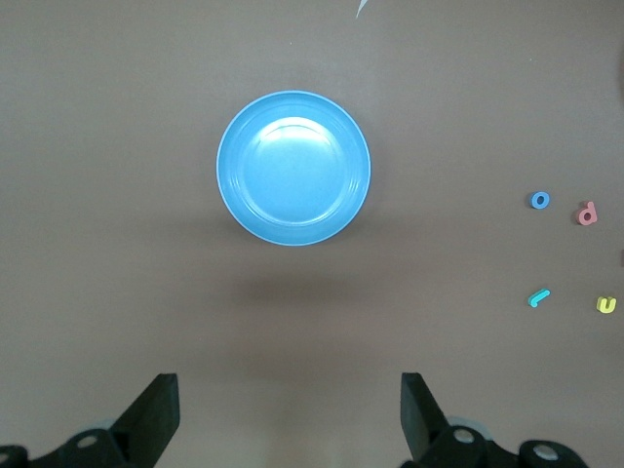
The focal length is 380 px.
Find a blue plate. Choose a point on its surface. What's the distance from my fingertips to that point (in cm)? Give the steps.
Where the fingertips would meet: pixel (291, 381), depth ≈ 16.4 cm
Blue plate: pixel (293, 160), depth ≈ 50.1 cm
Ahead = object depth − fingertip depth = 50.1 − 16.4 = 33.7 cm
Right of the fingertips ≈ -1.8 cm
Down from the fingertips ≈ -16.5 cm
Total distance = √(ahead² + right² + down²) = √(33.7² + (-1.8)² + (-16.5)²) = 37.6 cm
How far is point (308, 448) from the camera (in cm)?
61.1
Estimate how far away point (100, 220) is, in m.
0.512
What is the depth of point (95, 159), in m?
0.492
